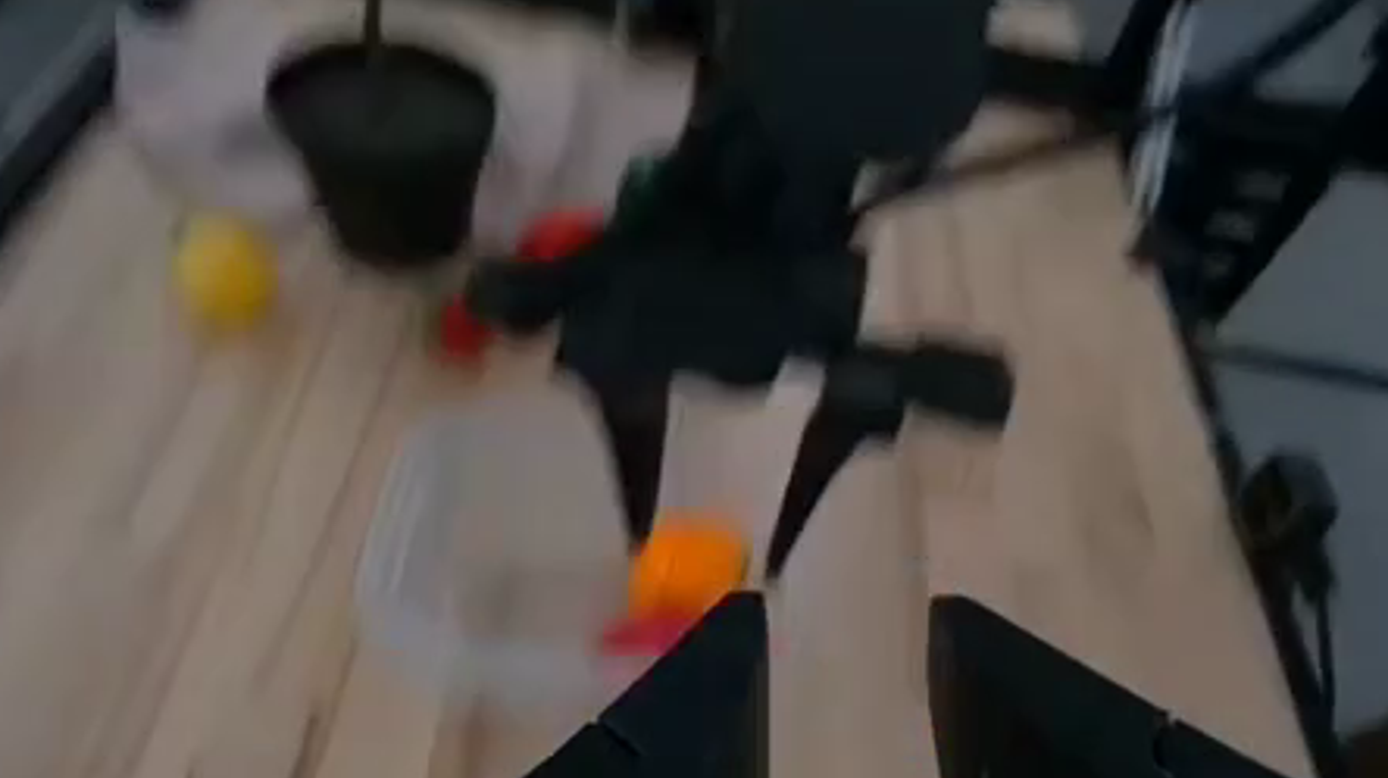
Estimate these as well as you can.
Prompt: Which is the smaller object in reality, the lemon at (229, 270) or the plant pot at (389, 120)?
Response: the lemon

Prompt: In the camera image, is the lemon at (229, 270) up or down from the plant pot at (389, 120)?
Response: down

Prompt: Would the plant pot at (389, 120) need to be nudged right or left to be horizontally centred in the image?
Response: right

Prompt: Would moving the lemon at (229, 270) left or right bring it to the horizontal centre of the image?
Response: right

